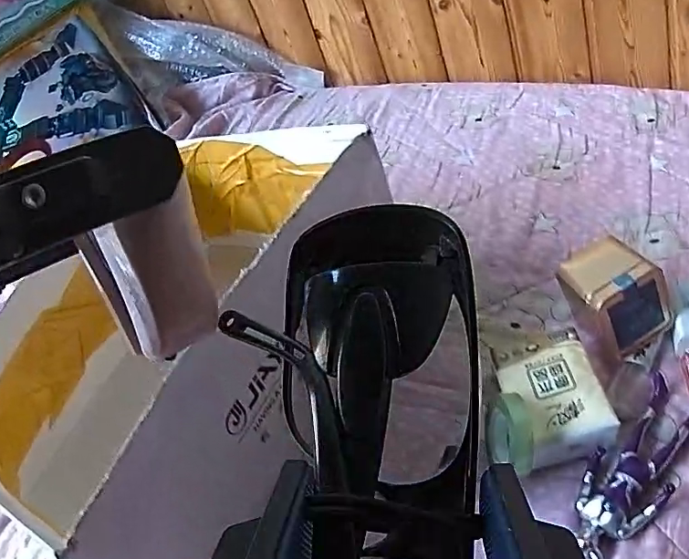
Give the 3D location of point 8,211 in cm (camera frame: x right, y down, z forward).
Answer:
(-6.4, -1.4, 9.3)

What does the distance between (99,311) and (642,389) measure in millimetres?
408

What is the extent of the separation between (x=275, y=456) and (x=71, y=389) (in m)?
0.222

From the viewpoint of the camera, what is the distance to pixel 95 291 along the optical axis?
0.436 m

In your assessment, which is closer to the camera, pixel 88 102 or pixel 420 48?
pixel 420 48

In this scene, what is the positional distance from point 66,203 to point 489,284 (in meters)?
0.323

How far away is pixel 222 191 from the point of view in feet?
1.559

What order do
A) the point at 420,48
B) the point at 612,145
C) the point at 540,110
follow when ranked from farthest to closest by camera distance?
the point at 420,48
the point at 540,110
the point at 612,145

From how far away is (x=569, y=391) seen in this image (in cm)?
27.3

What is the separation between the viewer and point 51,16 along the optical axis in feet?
2.455

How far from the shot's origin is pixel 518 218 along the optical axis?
42.7cm

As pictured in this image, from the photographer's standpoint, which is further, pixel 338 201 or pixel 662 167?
pixel 662 167

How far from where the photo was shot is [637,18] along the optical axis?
479 mm

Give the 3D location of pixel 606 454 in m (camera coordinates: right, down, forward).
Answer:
(0.136, 0.090, 0.260)

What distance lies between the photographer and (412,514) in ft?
0.354

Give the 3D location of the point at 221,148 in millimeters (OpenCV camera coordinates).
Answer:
(-100, -106, 438)

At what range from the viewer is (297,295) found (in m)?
0.138

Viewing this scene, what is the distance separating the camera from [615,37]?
0.508 metres

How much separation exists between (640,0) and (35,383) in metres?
0.652

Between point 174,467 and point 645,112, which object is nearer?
point 174,467

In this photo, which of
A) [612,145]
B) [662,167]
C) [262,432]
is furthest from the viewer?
[612,145]

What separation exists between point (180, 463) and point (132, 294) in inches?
5.23

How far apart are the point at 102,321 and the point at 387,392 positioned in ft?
1.281
